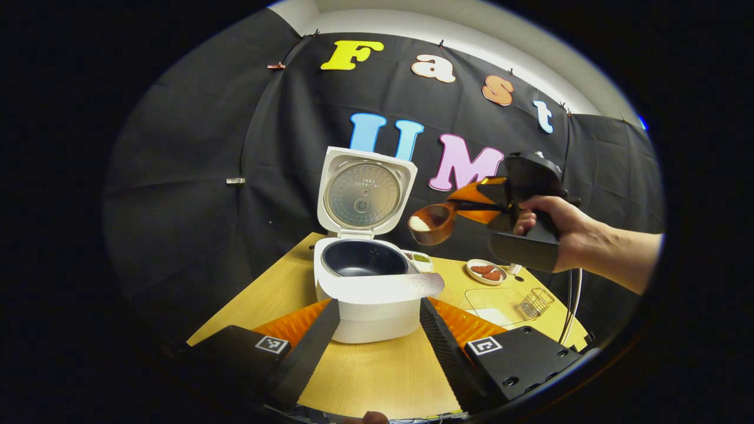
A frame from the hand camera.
> If the open rice cooker and the raised lid were lined up directly in front of the lens without changing how far each is from it, which would be at least partly hidden, the open rice cooker or the raised lid?
[a] the open rice cooker
[b] the raised lid
b
> If a function returns true when its first argument is nearer the camera, does `check(the open rice cooker, the raised lid)` return true?
[a] no
[b] yes
b
> Reading the photo as a north-up map, which of the open rice cooker or the raised lid would you reach first when walking in from its northern edge?
[a] the open rice cooker
[b] the raised lid
b
